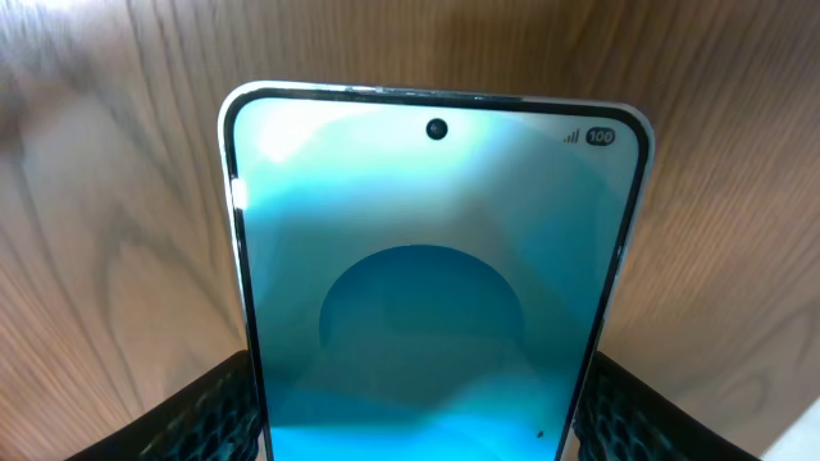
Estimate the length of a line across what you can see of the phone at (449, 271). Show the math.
Real size: about 7.3 cm
Edge pixels: (238, 271), (616, 271)
Size in the image = 616 - 238 = 378 px
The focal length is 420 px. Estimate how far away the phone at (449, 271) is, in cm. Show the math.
Distance from the camera = focal length * real size / size in the image = 420 * 7.3 / 378 = 8.1 cm
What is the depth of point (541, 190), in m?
0.07
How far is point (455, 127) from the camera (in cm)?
7.0
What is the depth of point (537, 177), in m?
0.07
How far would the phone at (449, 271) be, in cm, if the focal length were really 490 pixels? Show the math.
Distance from the camera = focal length * real size / size in the image = 490 * 7.3 / 378 = 9.5 cm
